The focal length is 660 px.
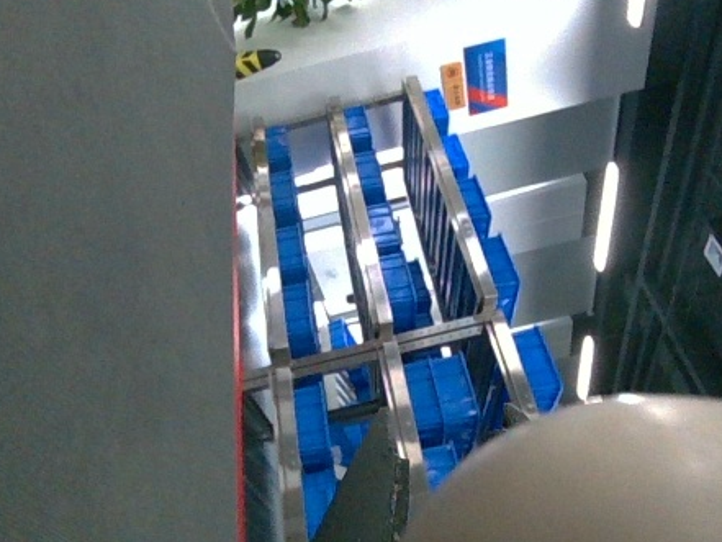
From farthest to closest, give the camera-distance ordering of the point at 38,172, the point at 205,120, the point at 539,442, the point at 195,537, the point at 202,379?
the point at 205,120 → the point at 202,379 → the point at 195,537 → the point at 38,172 → the point at 539,442

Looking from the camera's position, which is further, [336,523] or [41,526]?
[41,526]

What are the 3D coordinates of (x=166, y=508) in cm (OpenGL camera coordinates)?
(-15.0, -18.4, -50.7)

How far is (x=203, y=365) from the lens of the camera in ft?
2.239

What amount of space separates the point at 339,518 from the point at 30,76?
0.478 meters

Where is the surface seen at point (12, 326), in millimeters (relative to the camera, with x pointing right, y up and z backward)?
(-196, -32, -374)

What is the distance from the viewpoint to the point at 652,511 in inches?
2.69

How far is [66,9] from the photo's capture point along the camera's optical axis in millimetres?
563

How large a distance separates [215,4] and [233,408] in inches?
33.26

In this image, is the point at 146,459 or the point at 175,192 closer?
the point at 146,459

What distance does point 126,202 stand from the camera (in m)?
0.591

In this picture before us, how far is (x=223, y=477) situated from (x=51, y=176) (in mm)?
341

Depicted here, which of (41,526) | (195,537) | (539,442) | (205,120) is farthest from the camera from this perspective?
(205,120)

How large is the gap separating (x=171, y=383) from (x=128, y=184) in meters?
0.186

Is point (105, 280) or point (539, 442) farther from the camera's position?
point (105, 280)

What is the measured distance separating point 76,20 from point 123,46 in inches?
4.22

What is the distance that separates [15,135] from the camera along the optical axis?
1.409ft

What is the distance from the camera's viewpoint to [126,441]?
475 mm

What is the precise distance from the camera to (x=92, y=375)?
1.476 feet

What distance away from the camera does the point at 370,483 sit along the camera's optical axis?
3.71 inches

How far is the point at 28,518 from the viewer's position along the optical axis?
1.127 ft

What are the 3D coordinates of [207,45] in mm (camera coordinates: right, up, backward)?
(-251, 371, -1086)
